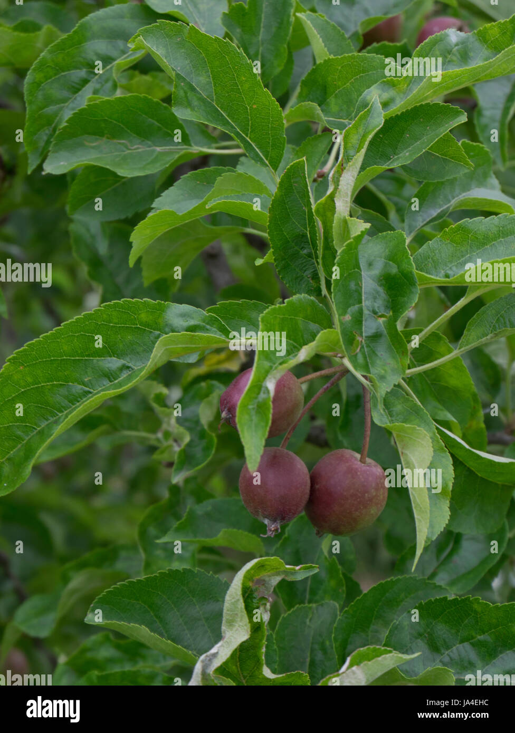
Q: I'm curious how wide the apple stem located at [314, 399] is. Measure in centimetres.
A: about 0.2 cm
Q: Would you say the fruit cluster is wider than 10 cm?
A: no
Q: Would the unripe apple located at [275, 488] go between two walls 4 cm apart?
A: yes
